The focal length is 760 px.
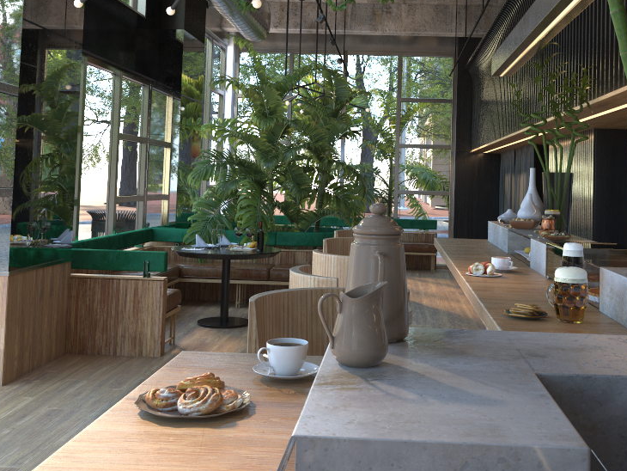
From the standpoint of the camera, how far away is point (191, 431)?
1328 mm

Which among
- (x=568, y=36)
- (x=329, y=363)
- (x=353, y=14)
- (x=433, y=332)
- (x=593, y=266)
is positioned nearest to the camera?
(x=329, y=363)

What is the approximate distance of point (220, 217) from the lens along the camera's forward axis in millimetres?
9322

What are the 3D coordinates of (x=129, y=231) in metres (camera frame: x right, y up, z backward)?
(-2.03, 0.06, -8.66)

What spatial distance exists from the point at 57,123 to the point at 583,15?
13.4ft

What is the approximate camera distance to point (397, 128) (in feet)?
43.4

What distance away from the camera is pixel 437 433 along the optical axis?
0.85 meters

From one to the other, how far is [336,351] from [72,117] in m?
5.67

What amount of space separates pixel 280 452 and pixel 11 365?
4911 mm

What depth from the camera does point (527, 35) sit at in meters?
4.09

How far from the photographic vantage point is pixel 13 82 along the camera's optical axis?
5405mm

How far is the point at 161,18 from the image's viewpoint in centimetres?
930

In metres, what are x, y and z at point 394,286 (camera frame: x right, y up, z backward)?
(0.14, -0.09, -1.30)

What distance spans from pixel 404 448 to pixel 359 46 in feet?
42.2

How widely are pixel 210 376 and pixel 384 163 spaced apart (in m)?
12.0

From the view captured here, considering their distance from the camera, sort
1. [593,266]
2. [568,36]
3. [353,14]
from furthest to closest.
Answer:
[353,14]
[568,36]
[593,266]

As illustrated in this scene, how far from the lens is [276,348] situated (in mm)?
1642

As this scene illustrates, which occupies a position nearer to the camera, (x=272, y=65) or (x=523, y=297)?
(x=523, y=297)

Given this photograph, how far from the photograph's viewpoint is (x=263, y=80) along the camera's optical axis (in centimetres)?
1005

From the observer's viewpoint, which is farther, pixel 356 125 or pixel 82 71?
pixel 356 125

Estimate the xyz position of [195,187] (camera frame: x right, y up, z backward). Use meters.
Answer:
(-1.56, 0.64, -10.28)

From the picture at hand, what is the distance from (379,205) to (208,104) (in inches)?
446

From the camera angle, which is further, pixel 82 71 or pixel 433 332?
pixel 82 71
